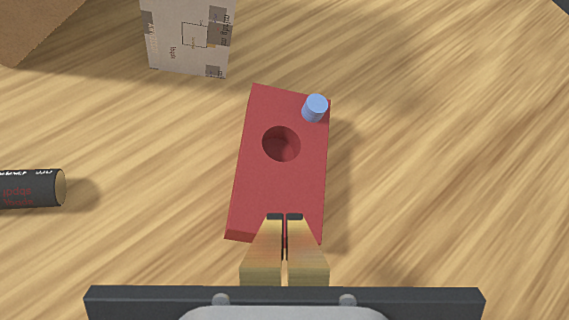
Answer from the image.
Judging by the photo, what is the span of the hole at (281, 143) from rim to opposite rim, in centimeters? Approximately 2.5 cm
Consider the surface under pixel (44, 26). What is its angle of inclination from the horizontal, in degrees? Approximately 90 degrees
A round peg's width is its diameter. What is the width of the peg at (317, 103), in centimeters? Approximately 1.4 cm
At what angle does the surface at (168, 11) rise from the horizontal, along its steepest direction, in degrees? Approximately 90 degrees
